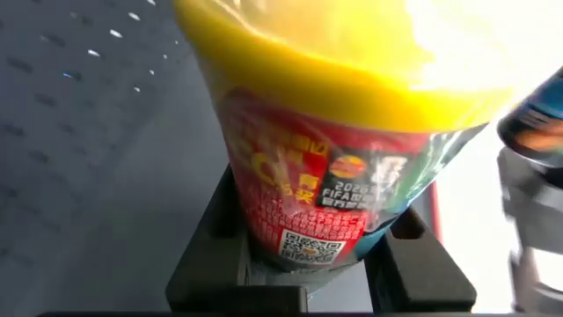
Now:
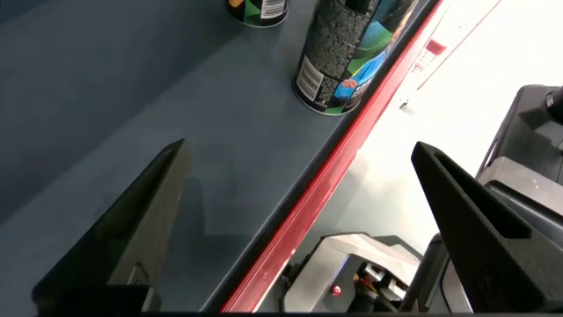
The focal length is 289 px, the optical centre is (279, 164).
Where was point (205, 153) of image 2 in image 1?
out of view
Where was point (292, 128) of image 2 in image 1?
out of view
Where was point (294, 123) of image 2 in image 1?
out of view
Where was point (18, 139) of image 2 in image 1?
out of view
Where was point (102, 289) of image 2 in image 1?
on the gripper
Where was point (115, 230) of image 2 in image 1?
on the gripper
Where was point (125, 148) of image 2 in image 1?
out of view
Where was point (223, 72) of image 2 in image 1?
out of view
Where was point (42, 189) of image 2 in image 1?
out of view
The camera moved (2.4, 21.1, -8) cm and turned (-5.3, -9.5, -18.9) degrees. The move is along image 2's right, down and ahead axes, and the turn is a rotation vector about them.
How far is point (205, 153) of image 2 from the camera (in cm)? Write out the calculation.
Match in image 1: out of view, so can't triangulate
Estimated depth ~ 22.6 cm
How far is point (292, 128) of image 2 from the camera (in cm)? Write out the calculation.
Match in image 1: out of view, so can't triangulate
Estimated depth ~ 24.7 cm
